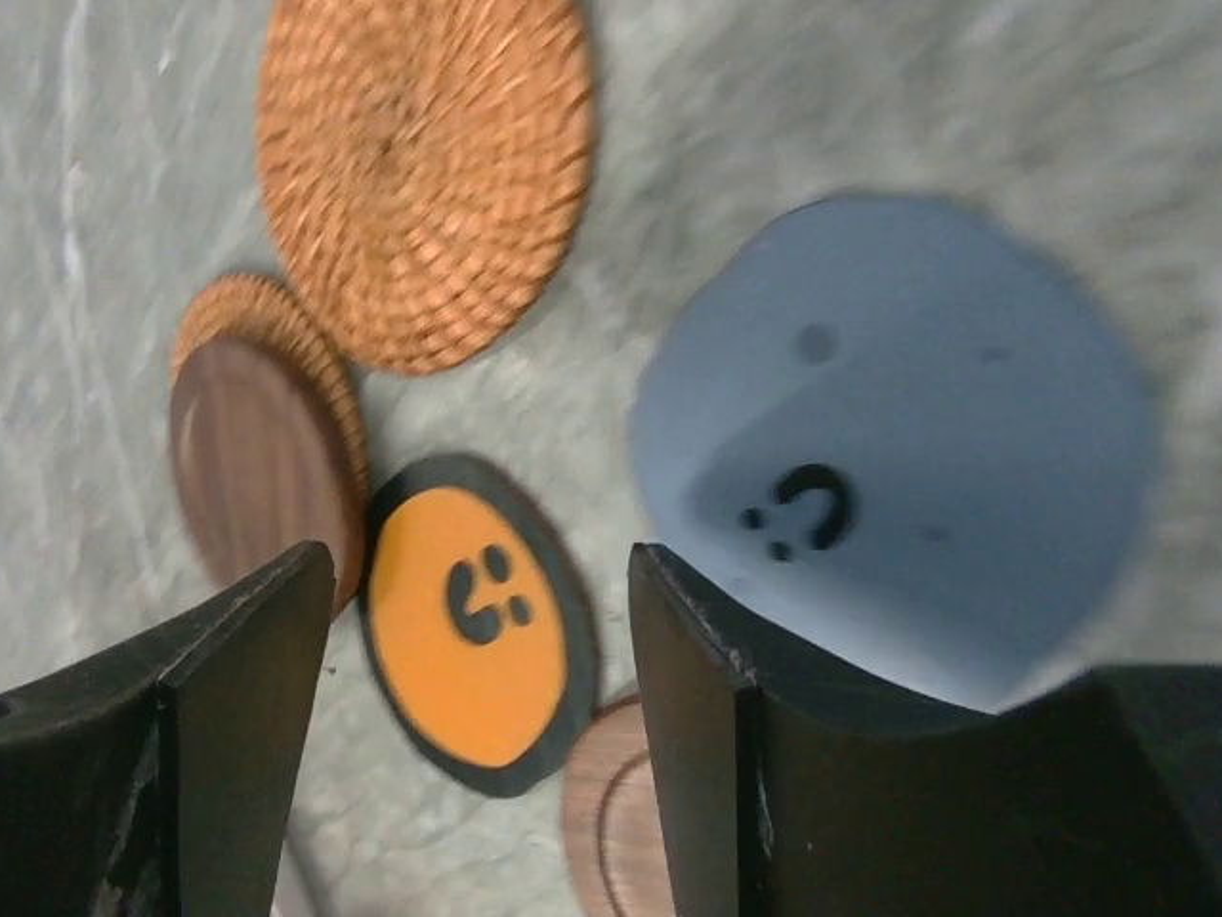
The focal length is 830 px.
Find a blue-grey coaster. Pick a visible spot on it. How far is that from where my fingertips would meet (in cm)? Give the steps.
Where the fingertips would meet: at (479, 559), depth ≈ 14.9 cm
Blue-grey coaster: at (898, 430), depth ≈ 13.5 cm
Ahead = object depth - fingertip depth = 13.5 - 14.9 = -1.4 cm
Right of the fingertips ≈ 6.9 cm
Down from the fingertips ≈ -2.3 cm
Total distance = √(ahead² + right² + down²) = √((-1.4)² + 6.9² + (-2.3)²) = 7.4 cm
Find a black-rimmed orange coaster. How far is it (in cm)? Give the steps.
Position in the image: (476, 610)
Edges: (400, 472), (550, 773)
Apparent size = √((550 - 400)² + (773 - 472)²) = 336 px
Actual size ≈ 8.4 cm
Distance = focal length · actual size / apparent size = 830 · 8.4 / 336 = 20.8 cm
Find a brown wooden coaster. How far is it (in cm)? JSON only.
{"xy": [256, 449], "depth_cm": 23.3}
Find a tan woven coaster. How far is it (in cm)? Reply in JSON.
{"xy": [426, 94], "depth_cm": 17.9}
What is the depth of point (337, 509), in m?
0.21
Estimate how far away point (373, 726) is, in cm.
25.1
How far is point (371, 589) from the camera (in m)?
0.23
